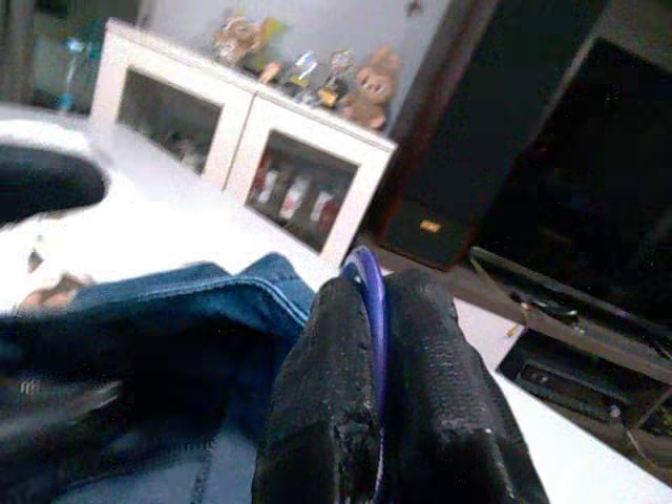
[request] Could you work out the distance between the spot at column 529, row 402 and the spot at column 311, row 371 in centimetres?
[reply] 57.5
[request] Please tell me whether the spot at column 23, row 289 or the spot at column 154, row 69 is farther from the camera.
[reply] spot at column 154, row 69
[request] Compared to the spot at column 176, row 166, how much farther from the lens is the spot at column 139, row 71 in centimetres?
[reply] 21.8
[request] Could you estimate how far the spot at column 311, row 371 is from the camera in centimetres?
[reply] 6.2
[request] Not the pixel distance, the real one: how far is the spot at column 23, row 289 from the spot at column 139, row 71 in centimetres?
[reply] 87.0
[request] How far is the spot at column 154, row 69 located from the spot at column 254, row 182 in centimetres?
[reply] 34.7
